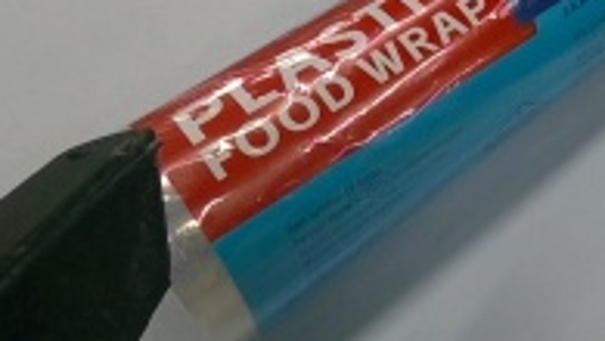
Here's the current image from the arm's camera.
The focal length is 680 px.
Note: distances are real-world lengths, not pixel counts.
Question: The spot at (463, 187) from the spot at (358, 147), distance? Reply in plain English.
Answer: Looks like 5.2 cm.

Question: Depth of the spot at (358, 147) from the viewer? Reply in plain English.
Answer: Approximately 15.8 cm.

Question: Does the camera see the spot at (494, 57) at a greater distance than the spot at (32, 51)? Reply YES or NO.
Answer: NO.

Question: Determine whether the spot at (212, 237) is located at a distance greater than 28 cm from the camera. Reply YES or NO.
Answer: NO.

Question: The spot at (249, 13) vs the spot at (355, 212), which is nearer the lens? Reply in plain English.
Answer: The spot at (355, 212) is closer to the camera.

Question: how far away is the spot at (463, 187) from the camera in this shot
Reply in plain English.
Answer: Maybe 19.6 cm.

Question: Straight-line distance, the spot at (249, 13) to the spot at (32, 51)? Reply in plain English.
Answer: 8.7 cm

